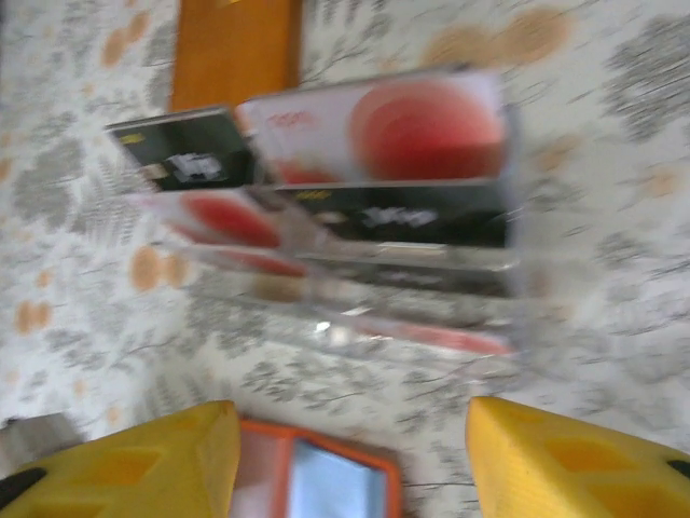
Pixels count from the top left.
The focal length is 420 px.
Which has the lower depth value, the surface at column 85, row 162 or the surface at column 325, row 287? The surface at column 325, row 287, by the look of it.
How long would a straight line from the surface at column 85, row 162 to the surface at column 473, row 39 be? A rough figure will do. I'd say 392 millimetres.
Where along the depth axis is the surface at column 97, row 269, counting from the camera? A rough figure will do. I'd estimate 399 millimetres.
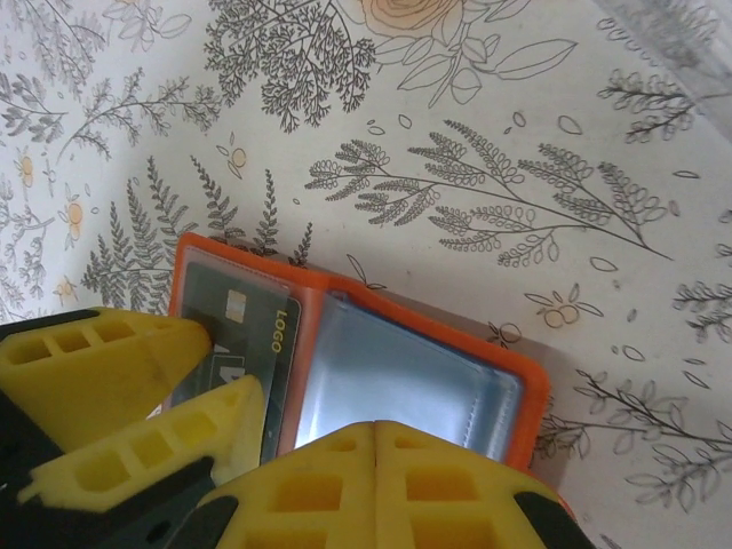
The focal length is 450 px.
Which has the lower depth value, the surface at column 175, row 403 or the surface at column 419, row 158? The surface at column 419, row 158, by the look of it.
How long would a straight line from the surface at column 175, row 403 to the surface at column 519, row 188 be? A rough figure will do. I'd say 158 millimetres.
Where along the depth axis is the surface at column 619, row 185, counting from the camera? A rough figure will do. I'd estimate 111 millimetres.
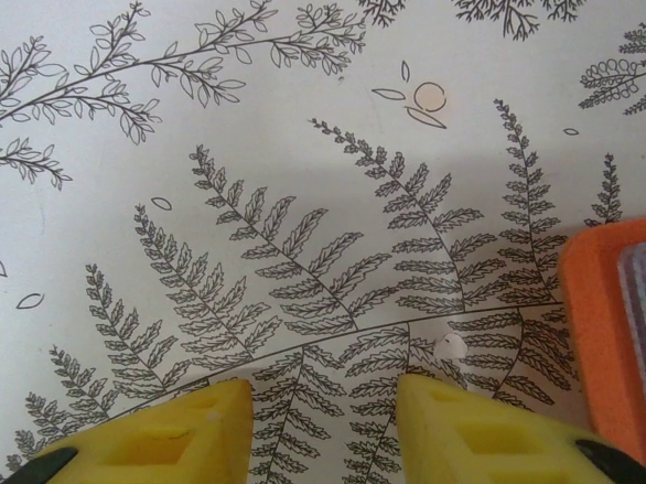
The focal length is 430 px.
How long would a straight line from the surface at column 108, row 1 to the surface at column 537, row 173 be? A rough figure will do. I'd say 112 millimetres.
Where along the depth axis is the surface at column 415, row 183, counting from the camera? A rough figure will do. I'd estimate 100 millimetres.
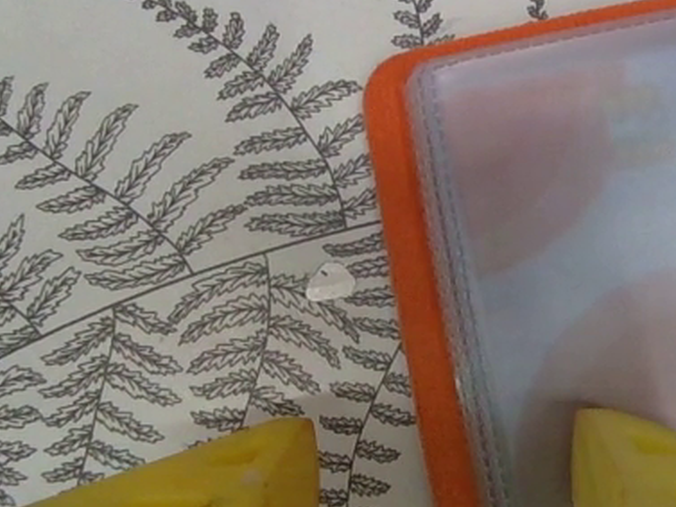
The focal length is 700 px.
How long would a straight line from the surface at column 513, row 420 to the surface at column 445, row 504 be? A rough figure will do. I'd say 17 millimetres.
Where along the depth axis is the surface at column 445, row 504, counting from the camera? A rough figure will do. I'd estimate 103 millimetres.
